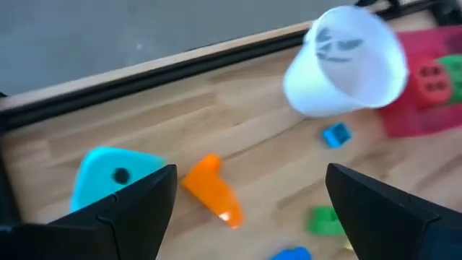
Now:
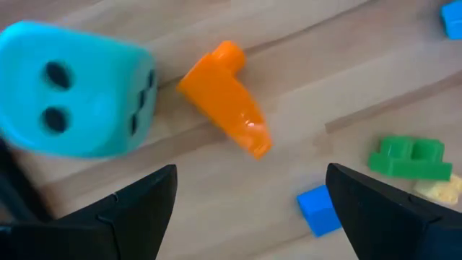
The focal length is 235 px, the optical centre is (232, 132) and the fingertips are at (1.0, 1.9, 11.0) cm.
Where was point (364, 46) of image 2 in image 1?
[288, 153]
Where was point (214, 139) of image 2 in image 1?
[204, 219]
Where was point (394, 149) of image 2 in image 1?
[321, 214]
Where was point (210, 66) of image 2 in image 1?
[201, 168]
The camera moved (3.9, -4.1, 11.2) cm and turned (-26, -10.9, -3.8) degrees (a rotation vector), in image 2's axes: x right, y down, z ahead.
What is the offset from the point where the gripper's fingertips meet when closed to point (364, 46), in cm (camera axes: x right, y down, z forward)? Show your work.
In image 1: (288, 153)
Lens distortion: small, but there's too little parallax to triangulate reliably
Depth ~ 22.0 cm
Right of the camera ~ 12.5 cm
Down from the camera ~ -8.1 cm
From the fingertips = (right, down, depth) - fingertips = (12.5, -8.1, 22.0) - (1.0, 1.9, 11.0) = (11.5, -10.0, 11.0) cm
Would the fingertips close on that exact spot? no
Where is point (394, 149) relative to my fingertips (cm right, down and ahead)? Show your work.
In image 1: (321, 214)
Lens distortion: small
Without the rotation = (321, 214) rotated by (26, 10.9, 3.8) degrees = (368, 114)
Disparity in y = 114 - 149 = -35 px
Pixels from centre = 114 - 132 = -18 px
Depth = (focal length * move down - pixels from centre * move ahead) / disparity = (235 * (-4.1) - (-18) * 11.2) / (-35) = (-963.5 - (-201.6)) / (-35) = -761.9 / (-35) = 21.8 cm
Right of the camera = (x - centre x) * depth / focal length = (394 - 232) * 21.8 / 235 = 15.0 cm
Down from the camera = (y - centre y) * depth / focal length = (149 - 132) * 21.8 / 235 = 1.6 cm
From the fingertips = (right, down, depth) - fingertips = (15.0, 1.6, 21.8) - (1.0, 1.9, 11.0) = (14.0, -0.3, 10.8) cm
Would the fingertips close on that exact spot? no
